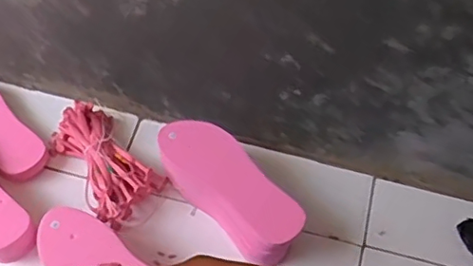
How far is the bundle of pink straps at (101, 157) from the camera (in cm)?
88.7
